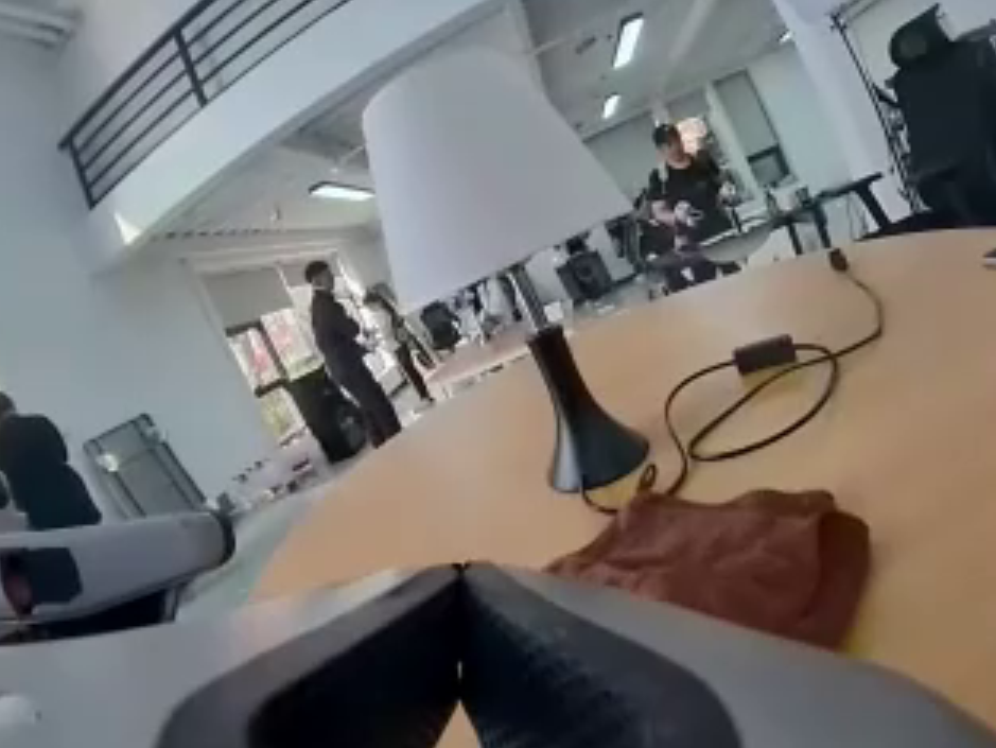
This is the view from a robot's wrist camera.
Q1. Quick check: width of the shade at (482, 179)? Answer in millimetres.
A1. 148 millimeters

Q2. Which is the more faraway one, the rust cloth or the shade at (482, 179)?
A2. The shade

